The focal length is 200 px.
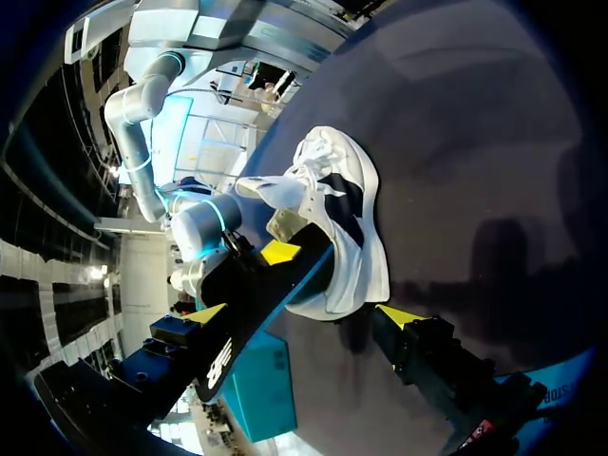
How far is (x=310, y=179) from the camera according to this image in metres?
0.236

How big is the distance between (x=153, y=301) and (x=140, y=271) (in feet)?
4.249

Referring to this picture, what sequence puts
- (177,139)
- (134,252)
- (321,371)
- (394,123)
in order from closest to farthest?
1. (394,123)
2. (321,371)
3. (177,139)
4. (134,252)

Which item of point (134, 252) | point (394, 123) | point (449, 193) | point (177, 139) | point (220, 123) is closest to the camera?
point (449, 193)

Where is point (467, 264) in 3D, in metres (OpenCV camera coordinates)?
(0.165, 0.032, 0.148)

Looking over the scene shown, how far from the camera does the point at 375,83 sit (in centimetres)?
24.8

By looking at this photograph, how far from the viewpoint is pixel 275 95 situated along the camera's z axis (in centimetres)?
201.8

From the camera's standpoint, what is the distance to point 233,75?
2045 millimetres

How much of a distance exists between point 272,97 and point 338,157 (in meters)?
2.429

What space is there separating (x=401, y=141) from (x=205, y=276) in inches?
12.53

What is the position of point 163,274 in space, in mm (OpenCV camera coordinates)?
(-5333, 1591, 6292)

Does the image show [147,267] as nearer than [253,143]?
No

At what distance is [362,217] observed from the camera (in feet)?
0.774

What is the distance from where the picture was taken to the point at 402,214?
0.727 ft

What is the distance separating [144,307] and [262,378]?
848.3 cm

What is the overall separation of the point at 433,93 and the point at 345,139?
0.148m

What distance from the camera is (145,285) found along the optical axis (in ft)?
19.068

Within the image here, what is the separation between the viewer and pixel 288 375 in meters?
0.400

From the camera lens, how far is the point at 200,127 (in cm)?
283.5

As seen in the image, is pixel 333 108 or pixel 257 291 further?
pixel 333 108

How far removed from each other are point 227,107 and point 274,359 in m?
3.595

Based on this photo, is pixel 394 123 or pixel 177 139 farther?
pixel 177 139

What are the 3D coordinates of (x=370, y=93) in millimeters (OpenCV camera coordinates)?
(113, -229, 258)
